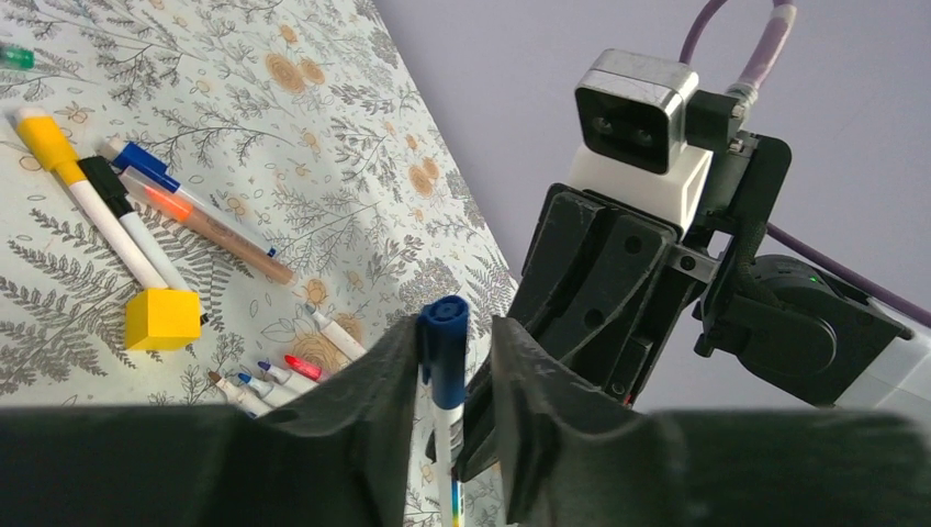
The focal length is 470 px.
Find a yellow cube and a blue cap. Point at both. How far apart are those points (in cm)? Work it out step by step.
Yellow cube: pixel (163, 310), depth ~ 23.3 cm
Blue cap: pixel (444, 315), depth ~ 13.2 cm
Gap across the image ~ 14.5 cm
Depth gap = 23.3 - 13.2 = 10.1 cm
Distance = sqrt(gap across the image**2 + depth gap**2) = sqrt(14.5**2 + 10.1**2) = 17.7 cm
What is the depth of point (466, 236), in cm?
58.5
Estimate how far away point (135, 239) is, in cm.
25.2
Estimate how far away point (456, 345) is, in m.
0.135
